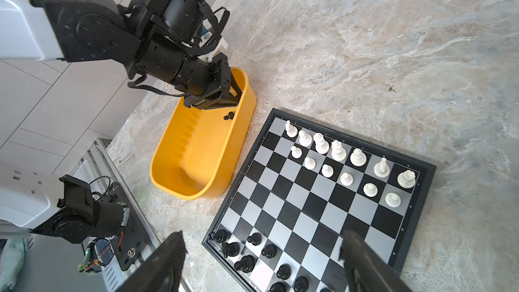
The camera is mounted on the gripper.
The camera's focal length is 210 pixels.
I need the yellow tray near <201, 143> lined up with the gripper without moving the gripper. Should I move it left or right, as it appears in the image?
Right.

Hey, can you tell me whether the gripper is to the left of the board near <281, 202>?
Yep.

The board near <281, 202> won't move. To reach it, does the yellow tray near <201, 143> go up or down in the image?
Down.

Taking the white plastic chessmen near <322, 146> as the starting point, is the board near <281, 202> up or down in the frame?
Down.

